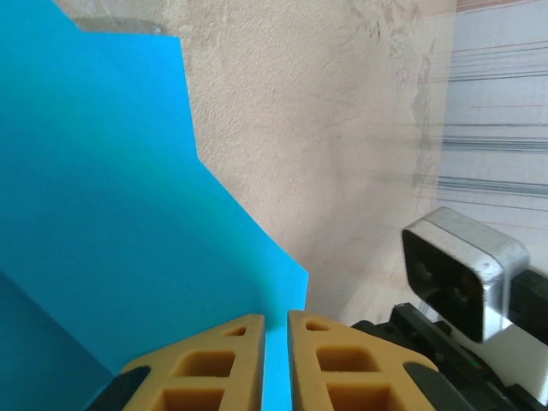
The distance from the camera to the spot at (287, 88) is 14 cm.
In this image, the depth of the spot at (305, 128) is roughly 15 cm.
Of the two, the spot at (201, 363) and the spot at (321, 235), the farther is the spot at (321, 235).
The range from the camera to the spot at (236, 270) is 8 cm.
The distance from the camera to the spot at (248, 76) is 12 cm.
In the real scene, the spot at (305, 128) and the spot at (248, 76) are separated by 5 cm, point to point.
